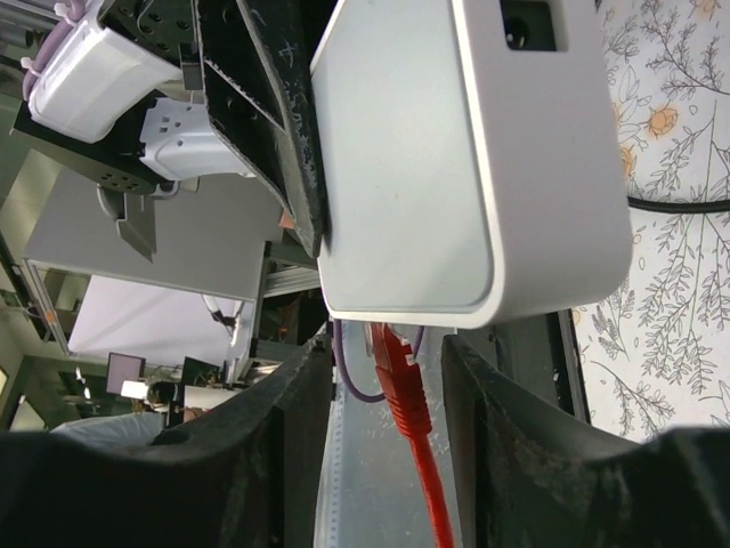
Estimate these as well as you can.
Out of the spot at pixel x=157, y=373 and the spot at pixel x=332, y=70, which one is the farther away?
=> The more distant is the spot at pixel x=157, y=373.
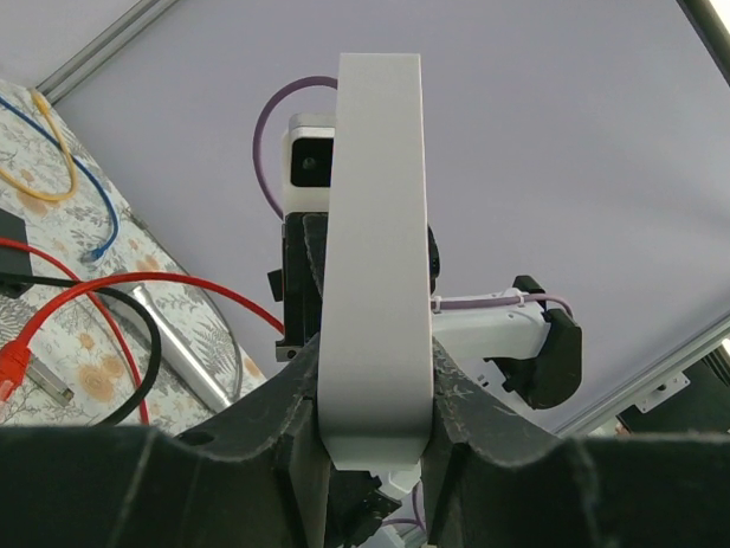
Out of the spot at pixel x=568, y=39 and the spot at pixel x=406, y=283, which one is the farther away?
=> The more distant is the spot at pixel x=568, y=39.
